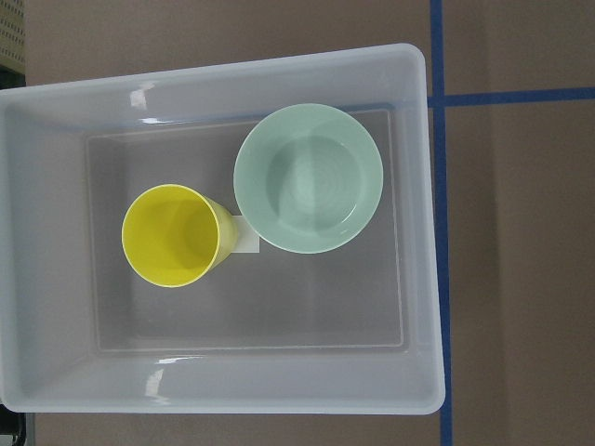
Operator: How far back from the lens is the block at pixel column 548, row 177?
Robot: Not visible
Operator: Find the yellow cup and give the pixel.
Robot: column 172, row 236
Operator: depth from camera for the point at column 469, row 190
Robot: 37.0 cm
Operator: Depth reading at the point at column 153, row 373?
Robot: 37.6 cm
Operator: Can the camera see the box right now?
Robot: Yes
